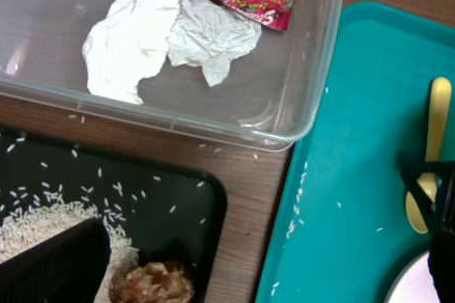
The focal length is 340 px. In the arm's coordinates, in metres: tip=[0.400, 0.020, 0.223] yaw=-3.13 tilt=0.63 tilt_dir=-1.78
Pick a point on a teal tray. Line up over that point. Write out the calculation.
Teal tray: pixel (339, 260)
Where the gripper would land: (230, 190)
Error right in the picture ≈ 0.104 m
Error up in the picture ≈ -0.066 m
Picture right, in the arm's axes = (cos(yaw), sin(yaw)) = (cos(-3.13), sin(-3.13)) = (-1.000, -0.012)
Picture up, in the arm's axes = (-sin(yaw), cos(yaw)) = (0.012, -1.000)
Move = error right * picture right + error up * picture up = 0.104 * (-1.000, -0.012) + (-0.066) * (0.012, -1.000) = (-0.105, 0.065) m
Goal = tip + move = (0.400, 0.020) + (-0.105, 0.065) = (0.295, 0.085) m
Distance to move = sqrt((-0.105)^2 + 0.065^2) = 0.123 m
Lined up to begin with (within 0.02 m)? 0.123 >= 0.02, so no
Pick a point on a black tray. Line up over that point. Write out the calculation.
Black tray: pixel (169, 236)
Where the gripper would land: (230, 190)
Error right in the picture ≈ -0.054 m
Error up in the picture ≈ -0.040 m
Picture right, in the arm's axes = (cos(yaw), sin(yaw)) = (cos(-3.13), sin(-3.13)) = (-1.000, -0.012)
Picture up, in the arm's axes = (-sin(yaw), cos(yaw)) = (0.012, -1.000)
Move = error right * picture right + error up * picture up = -0.054 * (-1.000, -0.012) + (-0.040) * (0.012, -1.000) = (0.054, 0.041) m
Goal = tip + move = (0.400, 0.020) + (0.054, 0.041) = (0.454, 0.061) m
Distance to move = sqrt(0.054^2 + 0.041^2) = 0.068 m
Lined up to begin with (within 0.02 m)? 0.068 >= 0.02, so no
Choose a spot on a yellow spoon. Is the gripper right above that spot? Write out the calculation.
Yellow spoon: pixel (441, 86)
Where the gripper would land: (230, 190)
Error right in the picture ≈ 0.214 m
Error up in the picture ≈ 0.107 m
Picture right, in the arm's axes = (cos(yaw), sin(yaw)) = (cos(-3.13), sin(-3.13)) = (-1.000, -0.012)
Picture up, in the arm's axes = (-sin(yaw), cos(yaw)) = (0.012, -1.000)
Move = error right * picture right + error up * picture up = 0.214 * (-1.000, -0.012) + 0.107 * (0.012, -1.000) = (-0.213, -0.110) m
Goal = tip + move = (0.400, 0.020) + (-0.213, -0.110) = (0.187, -0.090) m
Distance to move = sqrt((-0.213)^2 + (-0.110)^2) = 0.240 m
Lined up (within 0.02 m)? 0.240 >= 0.02, so no
